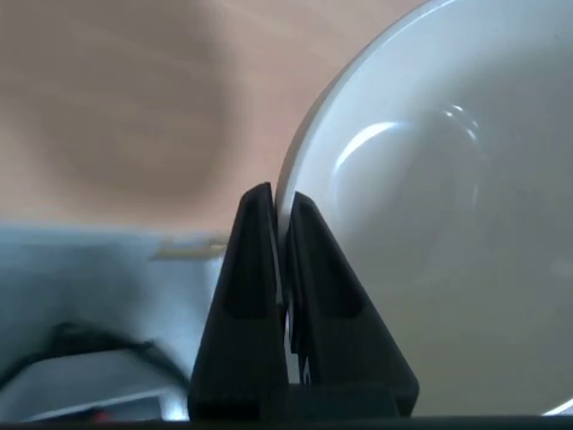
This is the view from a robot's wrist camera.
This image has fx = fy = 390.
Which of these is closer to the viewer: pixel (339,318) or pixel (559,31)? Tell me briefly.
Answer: Pixel (339,318).
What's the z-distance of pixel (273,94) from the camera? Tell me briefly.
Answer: Close to 256 millimetres.
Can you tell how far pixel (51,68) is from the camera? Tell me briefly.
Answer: Somewhere near 159 millimetres.
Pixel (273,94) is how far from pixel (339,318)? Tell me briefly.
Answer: Just about 203 millimetres.
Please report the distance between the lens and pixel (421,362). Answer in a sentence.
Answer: It's about 153 millimetres away.
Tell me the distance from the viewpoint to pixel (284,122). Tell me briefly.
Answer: Close to 261 millimetres.
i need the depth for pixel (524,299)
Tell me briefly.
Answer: About 163 millimetres.
